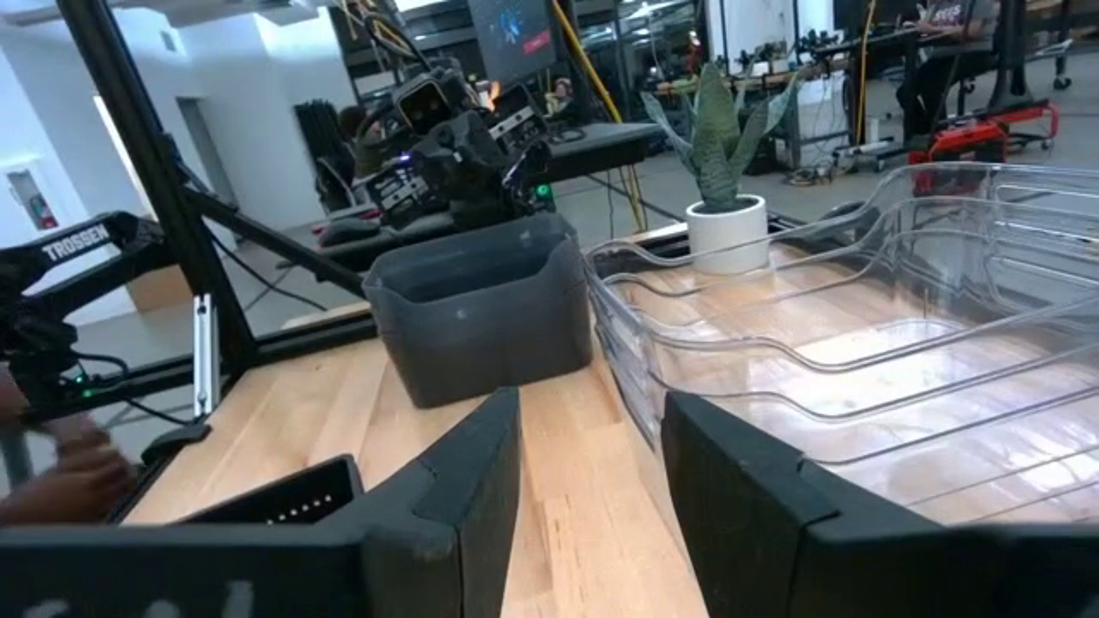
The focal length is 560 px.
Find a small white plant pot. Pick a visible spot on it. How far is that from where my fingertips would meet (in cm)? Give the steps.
Where the fingertips would meet: at (600, 405), depth ≈ 10.9 cm
Small white plant pot: at (718, 230), depth ≈ 63.2 cm
Ahead = object depth - fingertip depth = 63.2 - 10.9 = 52.3 cm
Right of the fingertips ≈ 18.5 cm
Down from the fingertips ≈ -10.9 cm
Total distance = √(ahead² + right² + down²) = √(52.3² + 18.5² + (-10.9)²) = 56.5 cm
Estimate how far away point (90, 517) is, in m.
0.454
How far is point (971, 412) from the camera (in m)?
0.351
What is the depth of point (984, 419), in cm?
34.1
